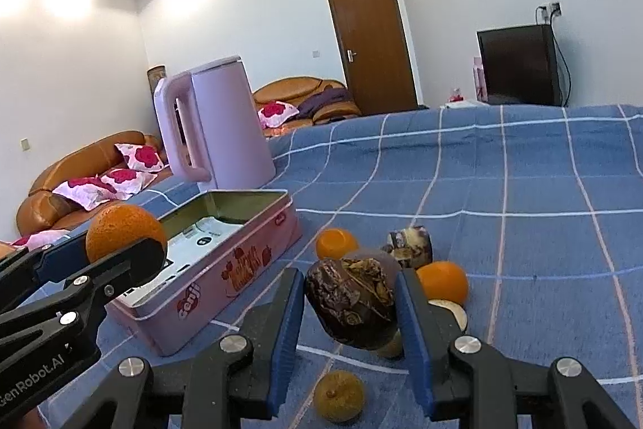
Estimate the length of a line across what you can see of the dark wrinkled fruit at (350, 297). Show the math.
Physical size ≈ 3.0 cm
Opposite edges: (350, 258), (351, 346)
Size in pixels = √((351 − 350)² + (346 − 258)²) = 88 px
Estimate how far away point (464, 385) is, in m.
0.062
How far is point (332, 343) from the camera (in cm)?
20.5
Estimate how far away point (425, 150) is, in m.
0.464
